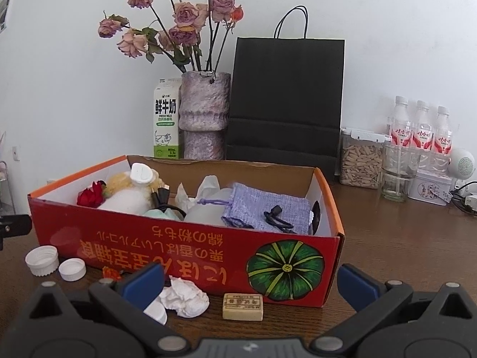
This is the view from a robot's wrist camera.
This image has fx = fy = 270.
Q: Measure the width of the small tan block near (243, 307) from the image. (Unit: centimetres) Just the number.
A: 3.2
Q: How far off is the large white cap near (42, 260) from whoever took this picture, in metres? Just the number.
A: 0.211
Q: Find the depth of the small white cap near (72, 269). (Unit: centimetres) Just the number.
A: 21.5
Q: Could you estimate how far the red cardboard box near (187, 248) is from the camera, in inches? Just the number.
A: 8.0
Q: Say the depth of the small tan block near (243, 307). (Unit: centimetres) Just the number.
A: 19.4
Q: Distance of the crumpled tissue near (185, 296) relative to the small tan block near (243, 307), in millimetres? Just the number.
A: 46
